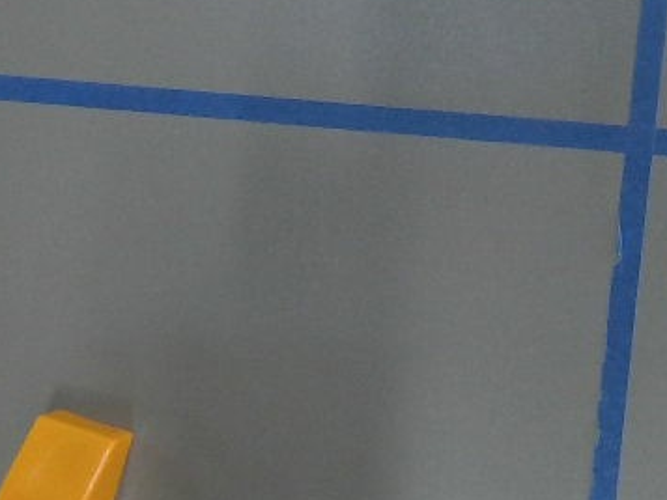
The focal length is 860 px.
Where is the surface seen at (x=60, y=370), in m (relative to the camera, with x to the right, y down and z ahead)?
(-0.106, 0.047, 0.338)

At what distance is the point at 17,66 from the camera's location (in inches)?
13.66

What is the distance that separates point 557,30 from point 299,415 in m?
0.174

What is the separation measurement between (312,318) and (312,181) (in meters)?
0.052

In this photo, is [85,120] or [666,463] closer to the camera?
[666,463]

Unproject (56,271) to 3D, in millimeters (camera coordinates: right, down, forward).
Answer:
(-107, 9, 341)

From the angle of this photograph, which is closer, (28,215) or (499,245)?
(499,245)

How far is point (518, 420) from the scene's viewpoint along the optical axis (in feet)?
1.040

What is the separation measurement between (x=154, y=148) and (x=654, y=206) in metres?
0.190

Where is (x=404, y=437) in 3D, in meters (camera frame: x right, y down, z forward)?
(0.027, 0.071, 0.322)

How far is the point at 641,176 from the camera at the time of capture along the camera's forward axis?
12.47 inches

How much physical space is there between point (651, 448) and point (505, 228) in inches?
3.84

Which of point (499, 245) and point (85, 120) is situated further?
point (85, 120)

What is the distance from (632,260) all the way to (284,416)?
0.468ft

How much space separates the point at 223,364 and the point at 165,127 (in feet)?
0.308

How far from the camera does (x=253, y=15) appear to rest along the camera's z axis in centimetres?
33.7

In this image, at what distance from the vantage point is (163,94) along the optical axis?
339mm

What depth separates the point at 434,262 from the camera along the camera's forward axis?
0.324 meters

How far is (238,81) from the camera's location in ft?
1.104

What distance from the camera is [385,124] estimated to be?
0.329 meters

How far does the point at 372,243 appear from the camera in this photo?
0.327 meters
